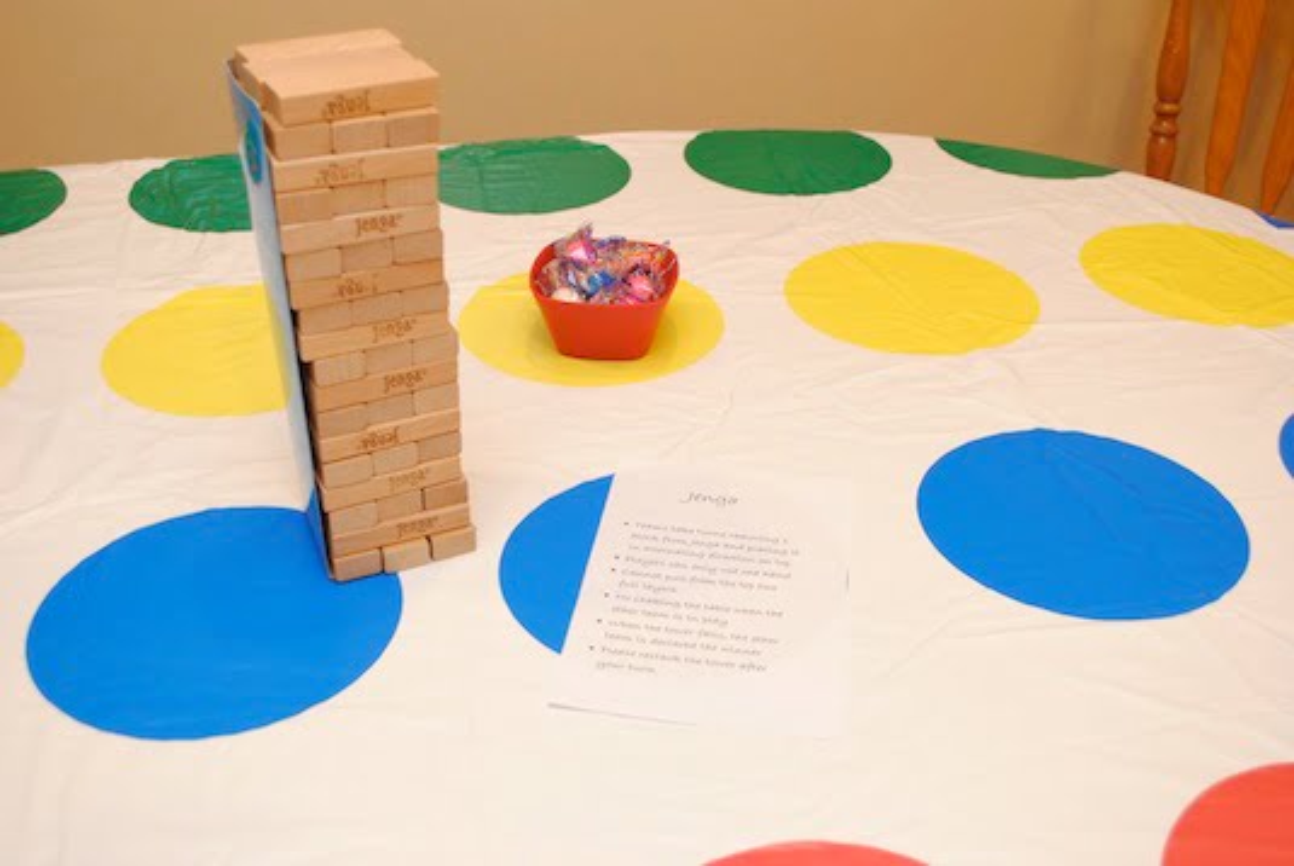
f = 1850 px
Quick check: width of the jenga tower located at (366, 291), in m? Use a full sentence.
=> The jenga tower located at (366, 291) is roughly 0.070 m across.
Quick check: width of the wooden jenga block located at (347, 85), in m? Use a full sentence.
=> The wooden jenga block located at (347, 85) is roughly 0.029 m across.
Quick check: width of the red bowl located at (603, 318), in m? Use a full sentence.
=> The red bowl located at (603, 318) is roughly 0.072 m across.
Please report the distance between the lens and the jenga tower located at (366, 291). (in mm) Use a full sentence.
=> The distance between the lens and the jenga tower located at (366, 291) is 856 mm.
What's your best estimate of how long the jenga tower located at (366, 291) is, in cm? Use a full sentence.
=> The maximum extent of the jenga tower located at (366, 291) is roughly 24.8 cm.
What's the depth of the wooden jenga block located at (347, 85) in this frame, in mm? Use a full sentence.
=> The camera is separated from the wooden jenga block located at (347, 85) by 817 mm.
